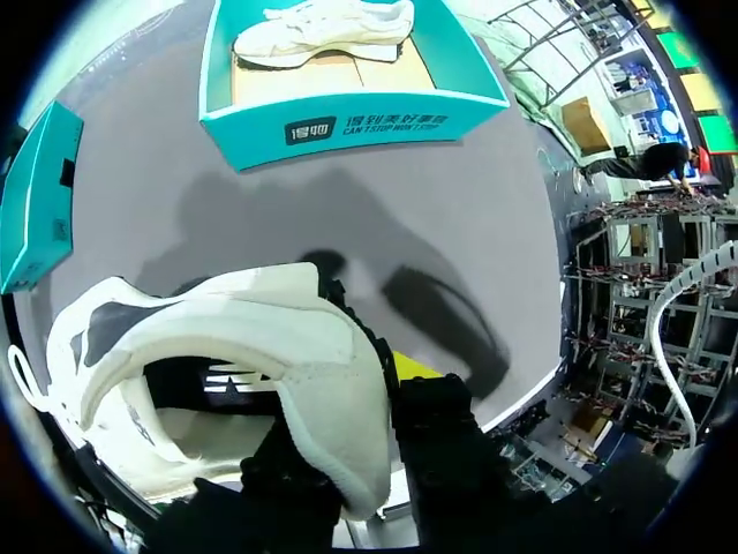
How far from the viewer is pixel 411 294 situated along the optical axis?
1.193 feet

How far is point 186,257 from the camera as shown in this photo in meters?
0.264

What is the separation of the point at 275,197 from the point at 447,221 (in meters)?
0.264

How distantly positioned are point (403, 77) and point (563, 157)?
7.736 feet

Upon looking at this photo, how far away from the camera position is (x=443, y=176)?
374 millimetres

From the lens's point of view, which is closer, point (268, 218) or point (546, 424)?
point (268, 218)

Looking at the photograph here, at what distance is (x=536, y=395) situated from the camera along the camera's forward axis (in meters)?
1.603

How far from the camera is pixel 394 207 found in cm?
35.1

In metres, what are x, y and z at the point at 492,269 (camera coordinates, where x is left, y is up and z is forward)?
(-0.218, -0.007, 0.412)

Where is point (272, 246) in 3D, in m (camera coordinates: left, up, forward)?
(0.134, 0.025, 0.303)

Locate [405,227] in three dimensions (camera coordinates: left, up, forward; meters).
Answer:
(-0.046, 0.055, 0.357)

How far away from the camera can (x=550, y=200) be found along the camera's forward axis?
1581 millimetres

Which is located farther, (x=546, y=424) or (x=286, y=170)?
(x=546, y=424)

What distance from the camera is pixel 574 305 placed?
5.686 feet

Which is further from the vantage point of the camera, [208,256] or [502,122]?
[502,122]

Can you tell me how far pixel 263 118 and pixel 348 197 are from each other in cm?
16.8

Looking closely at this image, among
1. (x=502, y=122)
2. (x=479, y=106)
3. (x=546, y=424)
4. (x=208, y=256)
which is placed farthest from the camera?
(x=546, y=424)

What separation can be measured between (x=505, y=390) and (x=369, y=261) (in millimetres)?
441

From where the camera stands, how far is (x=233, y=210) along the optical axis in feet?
0.930

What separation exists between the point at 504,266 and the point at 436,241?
16.4 cm

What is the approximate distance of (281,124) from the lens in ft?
0.679

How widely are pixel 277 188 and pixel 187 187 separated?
140 millimetres

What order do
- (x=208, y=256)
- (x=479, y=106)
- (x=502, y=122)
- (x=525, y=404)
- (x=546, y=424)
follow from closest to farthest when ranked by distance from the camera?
(x=479, y=106)
(x=208, y=256)
(x=502, y=122)
(x=525, y=404)
(x=546, y=424)
